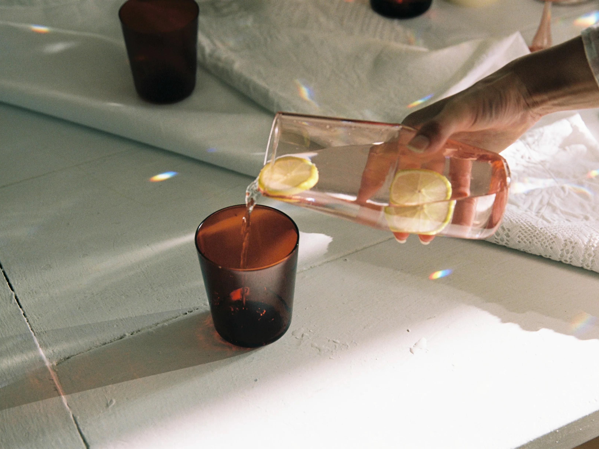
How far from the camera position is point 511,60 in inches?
33.9

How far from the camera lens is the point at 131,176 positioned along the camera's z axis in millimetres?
757

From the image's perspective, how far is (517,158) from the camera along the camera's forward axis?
76 centimetres

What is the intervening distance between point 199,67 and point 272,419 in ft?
1.97

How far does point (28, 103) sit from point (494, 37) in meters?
0.71

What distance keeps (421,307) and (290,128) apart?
0.23 metres

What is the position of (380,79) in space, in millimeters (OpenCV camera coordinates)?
(119, -212, 854)

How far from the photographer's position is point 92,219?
2.29 feet

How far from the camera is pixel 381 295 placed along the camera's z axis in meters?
0.61

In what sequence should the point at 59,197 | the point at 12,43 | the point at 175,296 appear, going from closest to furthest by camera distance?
1. the point at 175,296
2. the point at 59,197
3. the point at 12,43

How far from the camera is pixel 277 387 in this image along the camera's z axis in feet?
1.73

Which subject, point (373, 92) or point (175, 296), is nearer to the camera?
point (175, 296)

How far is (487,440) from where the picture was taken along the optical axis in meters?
0.49

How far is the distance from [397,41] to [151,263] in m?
0.56

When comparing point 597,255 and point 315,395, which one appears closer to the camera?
point 315,395

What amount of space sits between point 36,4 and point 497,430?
993mm

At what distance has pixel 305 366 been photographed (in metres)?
0.54

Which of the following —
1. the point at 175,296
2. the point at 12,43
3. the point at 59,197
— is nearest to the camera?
the point at 175,296

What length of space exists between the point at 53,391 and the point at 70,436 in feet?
0.17

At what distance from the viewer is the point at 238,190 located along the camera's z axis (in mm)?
741

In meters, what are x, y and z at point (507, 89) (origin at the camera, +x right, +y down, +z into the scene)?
(0.23, -0.15, 0.66)

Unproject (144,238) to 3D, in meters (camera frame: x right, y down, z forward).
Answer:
(-0.18, 0.02, 0.67)

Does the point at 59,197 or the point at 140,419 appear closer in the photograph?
the point at 140,419
